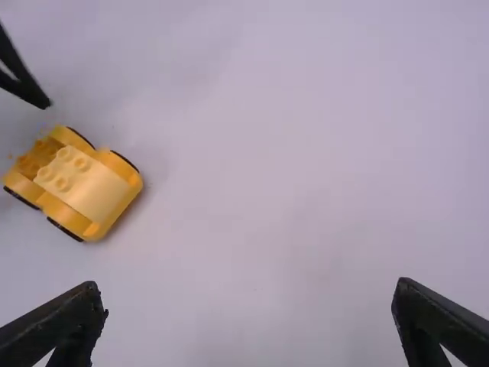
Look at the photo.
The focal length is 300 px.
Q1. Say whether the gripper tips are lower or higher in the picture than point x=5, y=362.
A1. The gripper tips are higher in the picture.

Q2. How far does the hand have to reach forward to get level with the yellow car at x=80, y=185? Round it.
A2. About 9cm, forward only.

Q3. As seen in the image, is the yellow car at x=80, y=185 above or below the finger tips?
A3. The yellow car at x=80, y=185 appears above the finger tips in the image.

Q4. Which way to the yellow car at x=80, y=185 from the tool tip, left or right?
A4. Confirmed: left.

